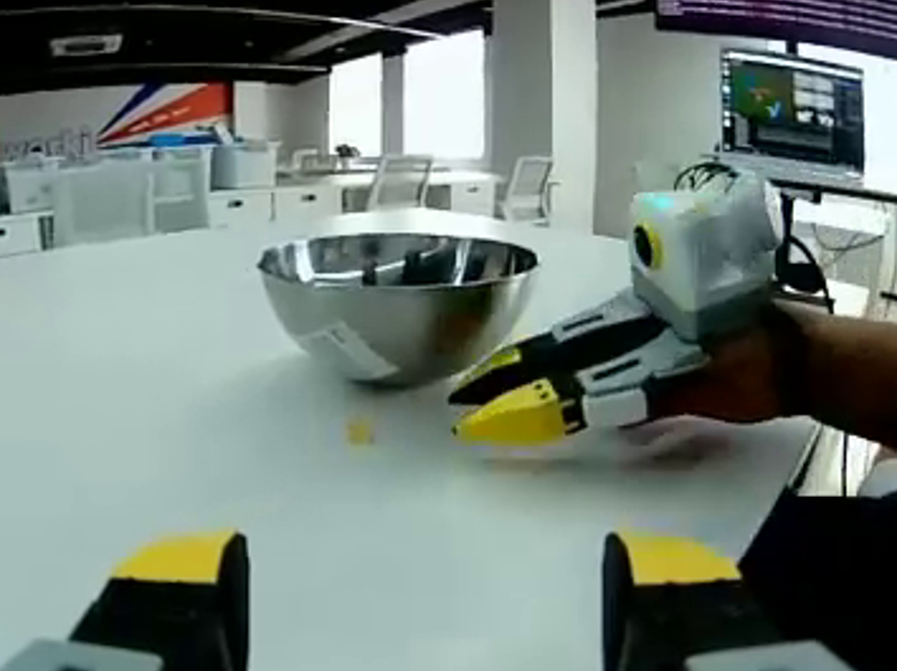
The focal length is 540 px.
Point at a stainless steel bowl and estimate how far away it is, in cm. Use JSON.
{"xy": [391, 310], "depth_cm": 30.0}
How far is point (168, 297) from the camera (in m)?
0.602
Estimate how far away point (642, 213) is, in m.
0.266
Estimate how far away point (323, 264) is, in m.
0.421
